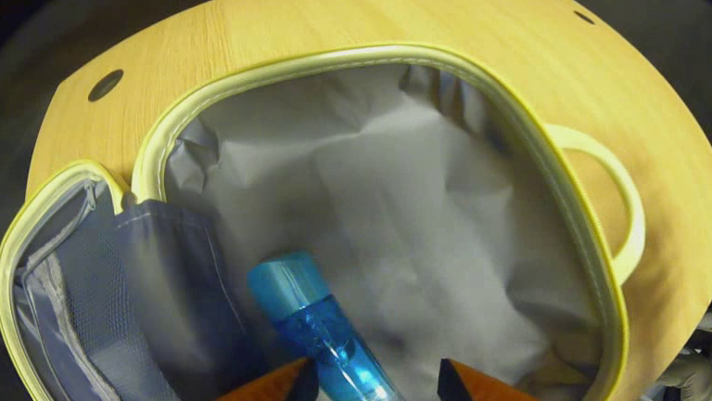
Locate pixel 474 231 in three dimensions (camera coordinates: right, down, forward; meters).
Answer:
(0.085, 0.024, 0.201)

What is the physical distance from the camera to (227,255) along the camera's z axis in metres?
0.183

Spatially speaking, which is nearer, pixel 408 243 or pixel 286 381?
pixel 286 381

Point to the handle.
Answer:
[635,213]

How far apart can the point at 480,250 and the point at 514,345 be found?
8.9 centimetres

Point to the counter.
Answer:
(344, 13)

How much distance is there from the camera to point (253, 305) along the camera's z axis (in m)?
0.172

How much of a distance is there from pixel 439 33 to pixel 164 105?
0.310 meters

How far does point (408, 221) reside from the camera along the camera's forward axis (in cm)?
20.3

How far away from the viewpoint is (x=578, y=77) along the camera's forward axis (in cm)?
29.6

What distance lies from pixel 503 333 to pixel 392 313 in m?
0.088

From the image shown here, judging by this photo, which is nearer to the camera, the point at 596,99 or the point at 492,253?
the point at 492,253

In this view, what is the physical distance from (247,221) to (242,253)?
0.025 meters

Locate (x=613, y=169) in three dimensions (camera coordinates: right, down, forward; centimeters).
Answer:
(29.2, -5.6, 24.6)

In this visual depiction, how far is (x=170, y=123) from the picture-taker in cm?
16.0

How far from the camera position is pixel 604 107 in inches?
11.17

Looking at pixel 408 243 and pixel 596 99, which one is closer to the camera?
pixel 408 243

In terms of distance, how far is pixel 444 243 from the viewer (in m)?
0.199

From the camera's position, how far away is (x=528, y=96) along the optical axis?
0.268 meters
